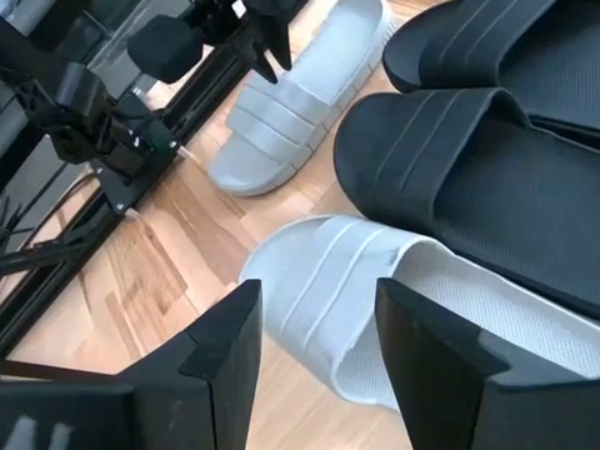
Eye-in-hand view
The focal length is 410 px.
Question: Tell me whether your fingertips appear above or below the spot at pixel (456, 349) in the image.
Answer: above

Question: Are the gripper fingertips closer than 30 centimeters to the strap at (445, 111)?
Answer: yes

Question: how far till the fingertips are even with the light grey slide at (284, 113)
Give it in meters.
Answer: roughly 0.305 meters

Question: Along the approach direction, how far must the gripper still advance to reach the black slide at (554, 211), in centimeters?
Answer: roughly 10.6 centimeters

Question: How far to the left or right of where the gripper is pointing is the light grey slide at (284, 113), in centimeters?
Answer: 1.2 centimeters left

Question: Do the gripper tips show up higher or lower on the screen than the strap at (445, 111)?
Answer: lower

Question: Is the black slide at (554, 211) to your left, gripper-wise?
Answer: no

